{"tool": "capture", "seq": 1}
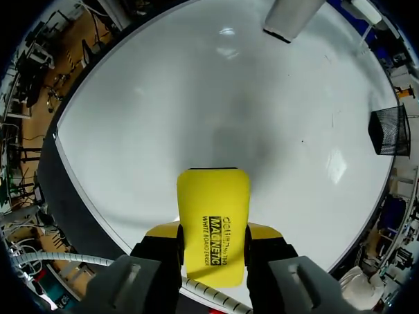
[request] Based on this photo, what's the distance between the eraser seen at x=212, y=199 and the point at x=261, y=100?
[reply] 123mm.
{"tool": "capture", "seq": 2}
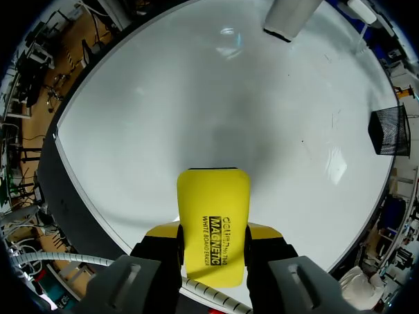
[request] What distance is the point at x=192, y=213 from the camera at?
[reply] 93mm.
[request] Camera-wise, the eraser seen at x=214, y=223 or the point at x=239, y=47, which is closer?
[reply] The eraser seen at x=214, y=223.
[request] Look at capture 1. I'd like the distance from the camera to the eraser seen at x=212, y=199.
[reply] 93mm.
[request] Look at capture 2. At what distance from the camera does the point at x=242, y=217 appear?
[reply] 93mm.
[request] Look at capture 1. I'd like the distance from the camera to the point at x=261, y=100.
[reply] 150mm.
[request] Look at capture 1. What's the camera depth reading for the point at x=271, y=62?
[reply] 148mm.
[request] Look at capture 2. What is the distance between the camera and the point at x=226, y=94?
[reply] 150mm.
